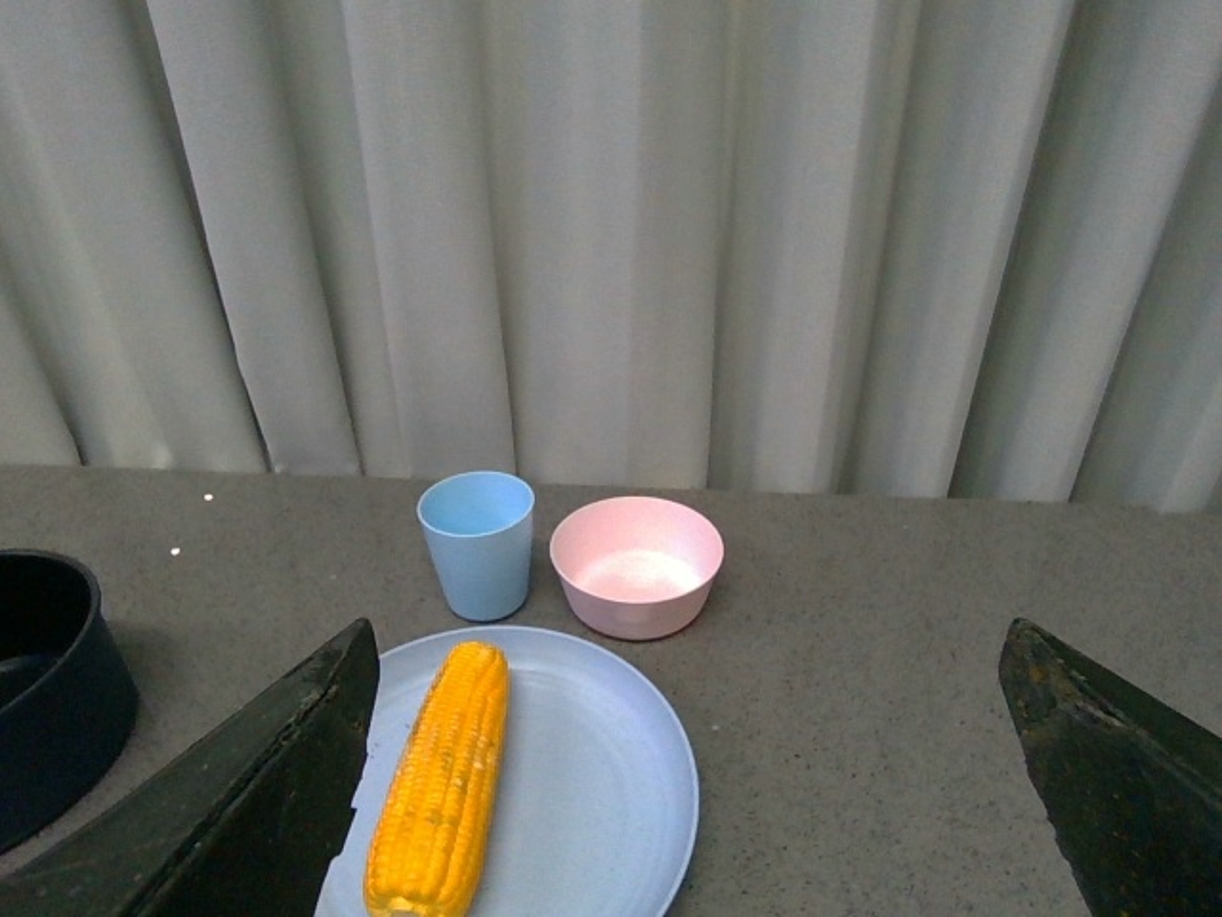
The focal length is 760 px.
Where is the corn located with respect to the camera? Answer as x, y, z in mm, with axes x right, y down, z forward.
-80, 164, 333
